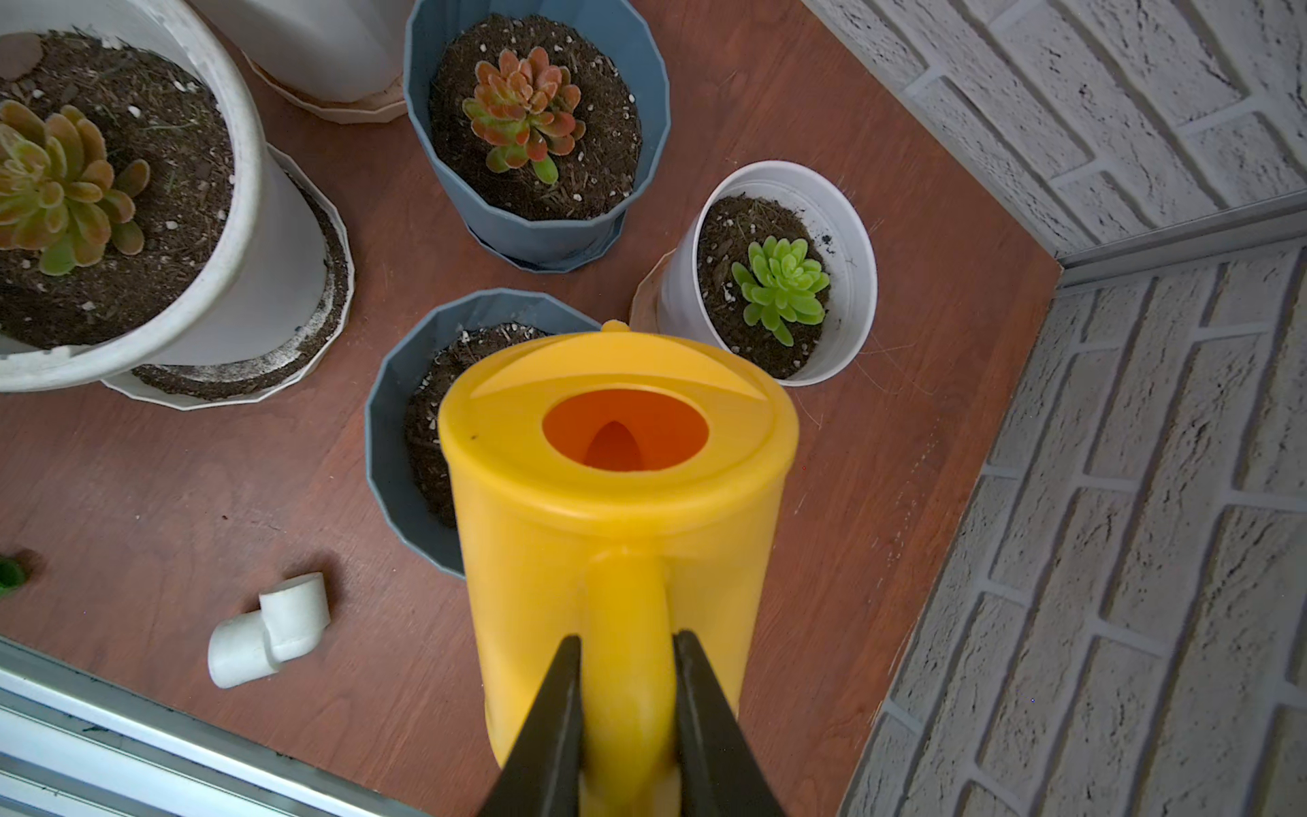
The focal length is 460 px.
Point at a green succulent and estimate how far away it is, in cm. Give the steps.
Pixel: (787, 279)
Edge pixels: (751, 243), (802, 323)
Size in the image = √((802 − 751)² + (323 − 243)²) = 95 px
Physical size ≈ 5.8 cm
Depth = focal length × physical size ÷ size in the image = 460 × 5.8 ÷ 95 = 28.1 cm
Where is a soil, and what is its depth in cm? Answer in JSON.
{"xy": [596, 171], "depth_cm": 27.7}
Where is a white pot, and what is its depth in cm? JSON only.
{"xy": [783, 182], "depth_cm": 29.9}
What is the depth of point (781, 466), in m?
0.096
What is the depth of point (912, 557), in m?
0.457
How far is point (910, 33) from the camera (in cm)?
43.5
